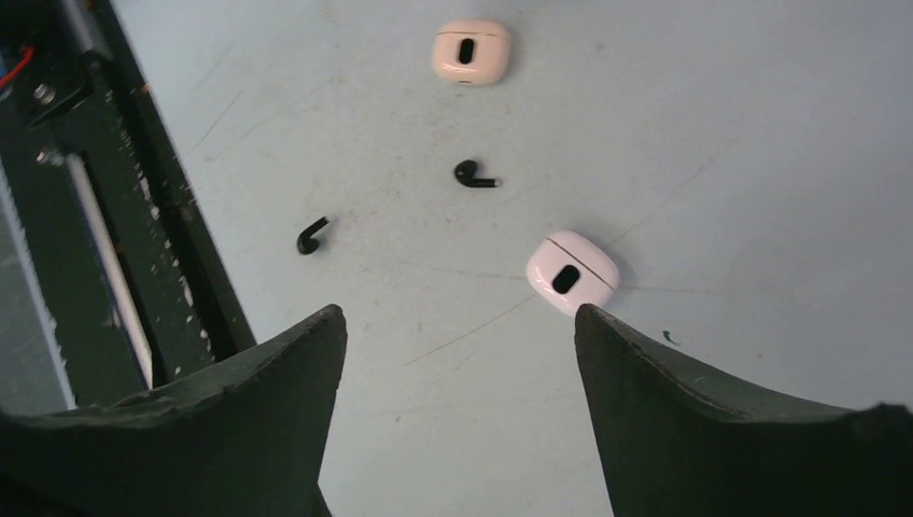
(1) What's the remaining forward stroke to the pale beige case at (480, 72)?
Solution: 0.218 m.
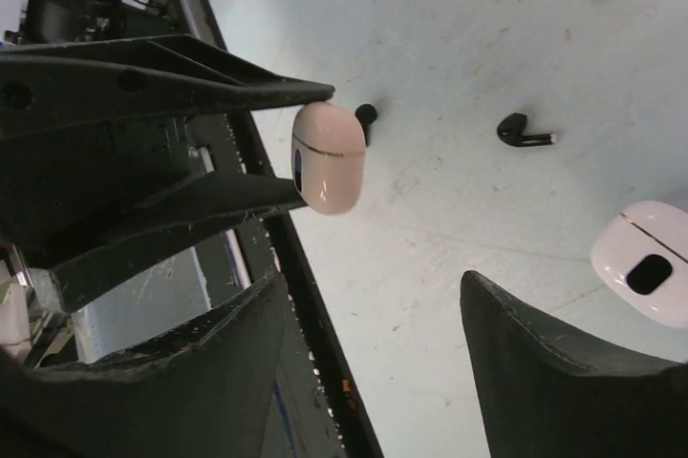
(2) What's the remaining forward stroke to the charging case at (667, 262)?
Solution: 0.017 m.
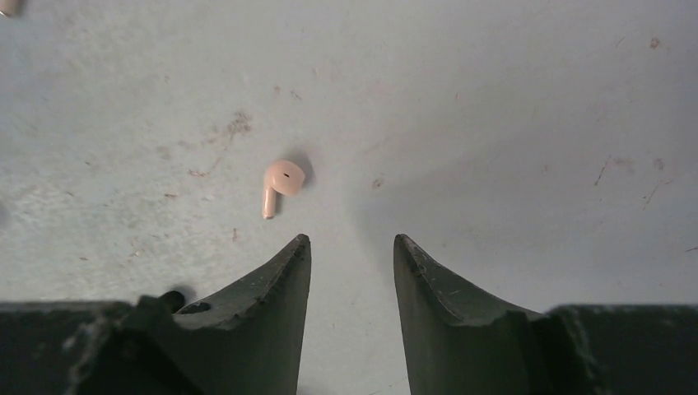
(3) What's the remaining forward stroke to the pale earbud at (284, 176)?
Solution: 0.033 m.
